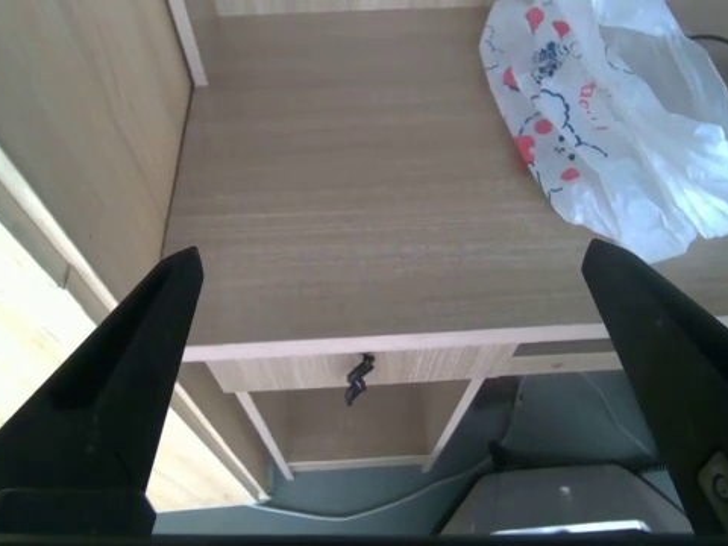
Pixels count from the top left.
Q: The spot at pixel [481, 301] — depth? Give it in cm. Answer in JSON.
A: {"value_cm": 40.9}
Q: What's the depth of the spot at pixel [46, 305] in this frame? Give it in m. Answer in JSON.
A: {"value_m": 0.285}
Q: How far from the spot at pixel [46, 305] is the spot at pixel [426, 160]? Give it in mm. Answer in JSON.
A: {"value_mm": 353}
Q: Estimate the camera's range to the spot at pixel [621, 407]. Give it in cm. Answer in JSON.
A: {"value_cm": 108.0}
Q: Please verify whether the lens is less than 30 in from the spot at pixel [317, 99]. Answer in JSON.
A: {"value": true}
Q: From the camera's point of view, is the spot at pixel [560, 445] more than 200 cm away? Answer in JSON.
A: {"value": false}
